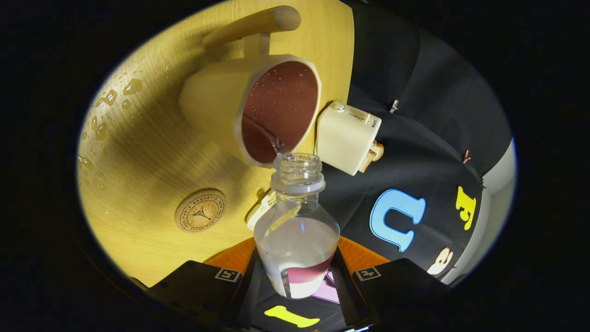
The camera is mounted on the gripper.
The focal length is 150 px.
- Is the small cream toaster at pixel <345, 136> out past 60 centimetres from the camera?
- no
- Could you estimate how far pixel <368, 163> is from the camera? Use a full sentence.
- From where the picture was taken, pixel <368, 163> is about 42.5 centimetres away.
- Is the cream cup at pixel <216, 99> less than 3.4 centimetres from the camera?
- no
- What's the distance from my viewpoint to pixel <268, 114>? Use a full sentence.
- The z-distance from the camera to pixel <268, 114> is 11.3 centimetres.
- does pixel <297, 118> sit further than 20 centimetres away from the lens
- no
